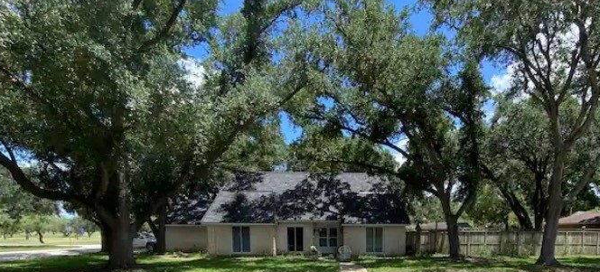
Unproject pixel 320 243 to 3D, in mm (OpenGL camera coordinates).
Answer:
(1175, -6175, -27854)

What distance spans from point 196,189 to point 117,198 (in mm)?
12819

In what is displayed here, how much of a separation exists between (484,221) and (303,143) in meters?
36.0

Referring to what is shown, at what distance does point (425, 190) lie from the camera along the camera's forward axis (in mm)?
25066

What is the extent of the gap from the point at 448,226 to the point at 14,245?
2264 inches

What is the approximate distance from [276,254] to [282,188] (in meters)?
5.00

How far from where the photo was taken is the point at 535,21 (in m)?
14.2

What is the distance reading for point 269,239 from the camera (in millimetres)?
27926

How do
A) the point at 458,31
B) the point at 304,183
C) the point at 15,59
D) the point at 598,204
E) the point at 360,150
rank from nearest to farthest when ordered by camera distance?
1. the point at 15,59
2. the point at 458,31
3. the point at 360,150
4. the point at 304,183
5. the point at 598,204

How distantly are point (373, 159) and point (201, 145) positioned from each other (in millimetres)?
12404

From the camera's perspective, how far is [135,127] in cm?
1355

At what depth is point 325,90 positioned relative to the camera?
20.4m

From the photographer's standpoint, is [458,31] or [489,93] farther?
[489,93]

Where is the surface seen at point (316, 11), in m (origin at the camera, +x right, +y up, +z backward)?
(0.72, 5.34, -20.74)

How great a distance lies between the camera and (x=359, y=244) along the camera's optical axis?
1069 inches

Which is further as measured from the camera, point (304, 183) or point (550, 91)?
point (304, 183)

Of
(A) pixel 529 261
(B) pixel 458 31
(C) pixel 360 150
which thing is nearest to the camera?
(B) pixel 458 31

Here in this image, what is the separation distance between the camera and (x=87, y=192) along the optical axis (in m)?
20.3

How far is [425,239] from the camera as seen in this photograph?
2824cm

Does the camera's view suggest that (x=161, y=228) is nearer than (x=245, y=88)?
No

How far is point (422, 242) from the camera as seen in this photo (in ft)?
92.5

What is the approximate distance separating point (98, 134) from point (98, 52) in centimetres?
275

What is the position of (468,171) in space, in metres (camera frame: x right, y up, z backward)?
(7.81, -1.63, -22.14)
